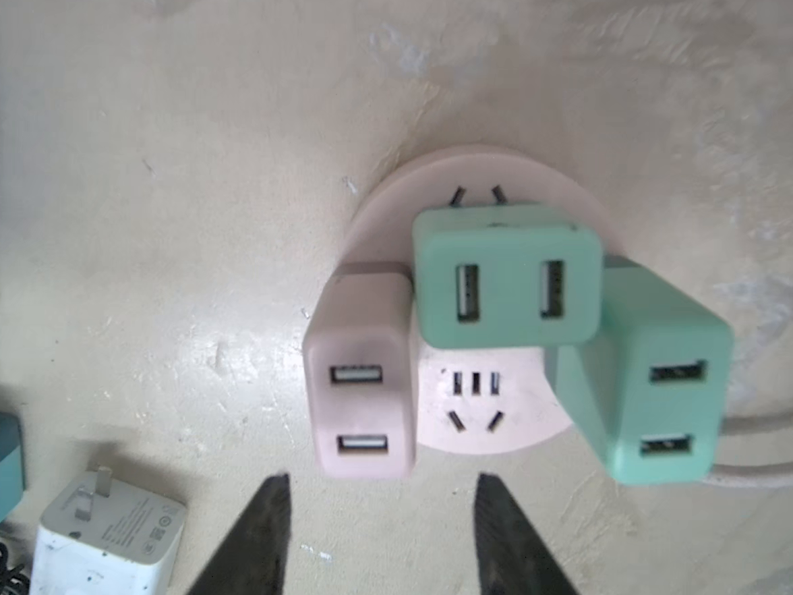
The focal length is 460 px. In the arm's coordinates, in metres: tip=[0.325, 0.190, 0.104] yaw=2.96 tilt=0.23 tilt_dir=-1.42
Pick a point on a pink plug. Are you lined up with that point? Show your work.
Pink plug: pixel (357, 373)
Spot straight below the gripper: (390, 453)
Offset right in the picture: about -0.008 m
Offset up in the picture: about 0.020 m
Picture right, in the arm's axes = (cos(yaw), sin(yaw)) = (cos(2.96), sin(2.96)) = (-0.984, 0.181)
Picture up, in the arm's axes = (-sin(yaw), cos(yaw)) = (-0.181, -0.984)
Move = offset right * picture right + offset up * picture up = -0.008 * (-0.984, 0.181) + 0.020 * (-0.181, -0.984) = (0.004, -0.021) m
Target = tip + move = (0.325, 0.190) + (0.004, -0.021) = (0.329, 0.169) m
Length of the move = sqrt(0.004^2 + (-0.021)^2) = 0.021 m
Lined up (within 0.02 m)? 0.021 >= 0.02, so no
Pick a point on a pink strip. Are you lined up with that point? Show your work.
Pink strip: pixel (496, 412)
Spot straight below the gripper: (390, 453)
Offset right in the picture: about 0.035 m
Offset up in the picture: about -0.017 m, ignoring height (the point only appears above the landing spot because of the viewpoint)
Picture right, in the arm's axes = (cos(yaw), sin(yaw)) = (cos(2.96), sin(2.96)) = (-0.984, 0.181)
Picture up, in the arm's axes = (-sin(yaw), cos(yaw)) = (-0.181, -0.984)
Move = offset right * picture right + offset up * picture up = 0.035 * (-0.984, 0.181) + (-0.017) * (-0.181, -0.984) = (-0.031, 0.023) m
Target = tip + move = (0.325, 0.190) + (-0.031, 0.023) = (0.294, 0.213) m
Length of the move = sqrt((-0.031)^2 + 0.023^2) = 0.039 m
Lined up (within 0.02 m)? 0.039 >= 0.02, so no
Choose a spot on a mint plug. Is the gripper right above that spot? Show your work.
Mint plug: pixel (507, 276)
Spot straight below the gripper: (390, 453)
Offset right in the picture: about 0.024 m
Offset up in the picture: about 0.044 m
Picture right, in the arm's axes = (cos(yaw), sin(yaw)) = (cos(2.96), sin(2.96)) = (-0.984, 0.181)
Picture up, in the arm's axes = (-sin(yaw), cos(yaw)) = (-0.181, -0.984)
Move = offset right * picture right + offset up * picture up = 0.024 * (-0.984, 0.181) + 0.044 * (-0.181, -0.984) = (-0.032, -0.039) m
Target = tip + move = (0.325, 0.190) + (-0.032, -0.039) = (0.293, 0.151) m
Length of the move = sqrt((-0.032)^2 + (-0.039)^2) = 0.050 m
Lined up (within 0.02 m)? 0.050 >= 0.02, so no
